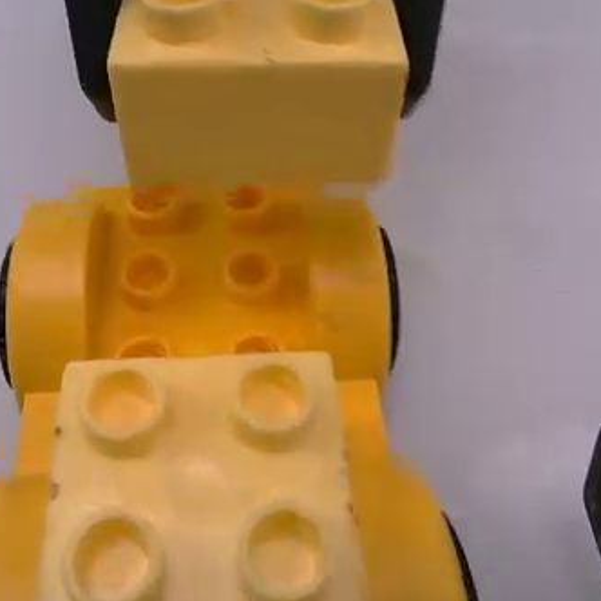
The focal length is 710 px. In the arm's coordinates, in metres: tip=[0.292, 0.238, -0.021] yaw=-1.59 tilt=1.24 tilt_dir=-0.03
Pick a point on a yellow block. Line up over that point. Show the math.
Yellow block: at (247, 270)
Spot straight below the gripper: (244, 467)
Error right in the image ≈ 0.000 m
Error up in the image ≈ 0.031 m
Image right, in the arm's axes = (cos(yaw), sin(yaw)) = (cos(-1.59), sin(-1.59)) = (-0.019, -1.000)
Image up, in the arm's axes = (-sin(yaw), cos(yaw)) = (1.000, -0.019)
Move = error right × image right + error up × image up = 0.000 × (-0.019, -1.000) + 0.031 × (1.000, -0.019) = (0.031, -0.001) m
Goal = tip + move = (0.292, 0.238) + (0.031, -0.001) = (0.323, 0.237) m
Length of the move = √(0.031² + (-0.001)²) = 0.031 m
Lined up before moving (within 0.02 m)? 0.031 ≥ 0.02, so no
